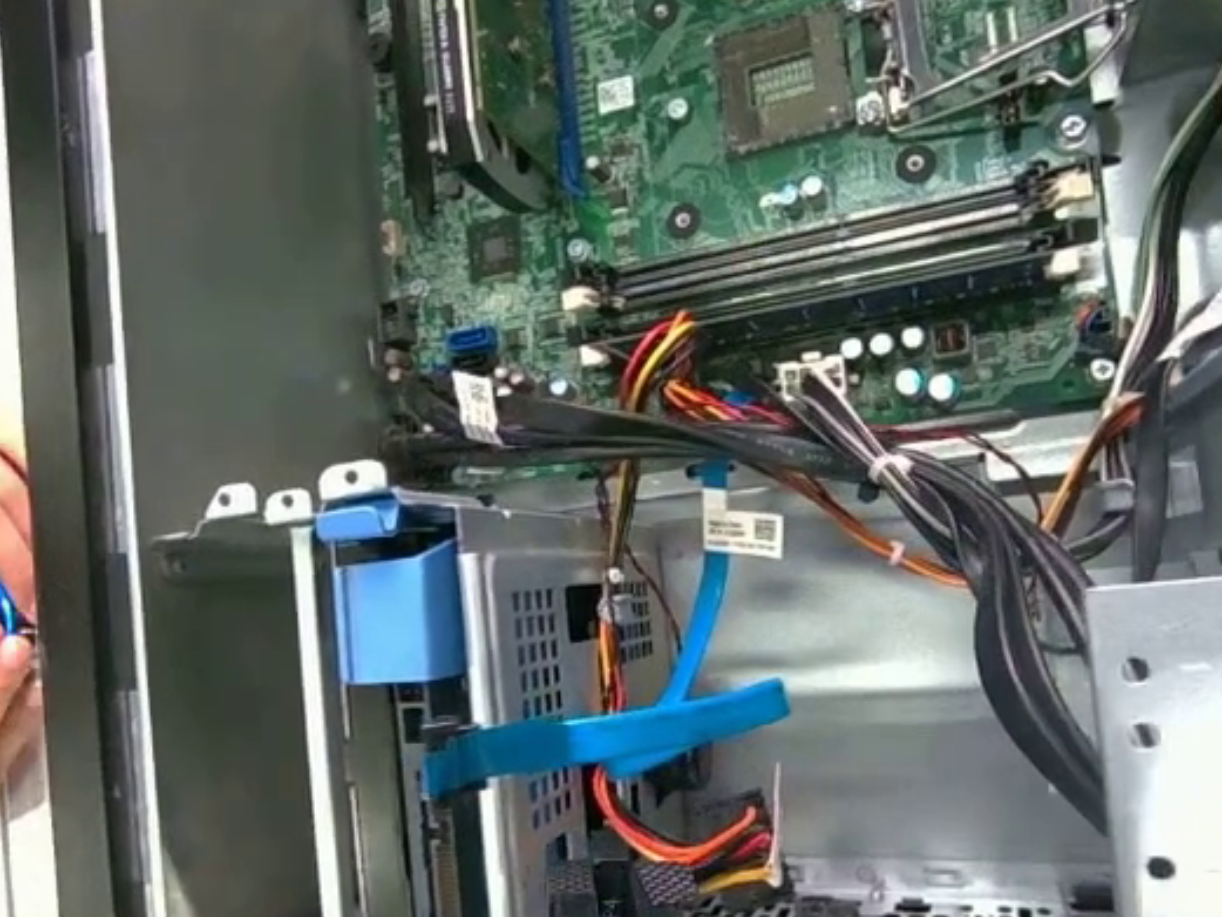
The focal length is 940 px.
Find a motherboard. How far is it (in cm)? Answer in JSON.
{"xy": [838, 167], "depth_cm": 29.7}
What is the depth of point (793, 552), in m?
0.32
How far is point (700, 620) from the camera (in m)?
0.27
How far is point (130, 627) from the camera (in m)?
0.21
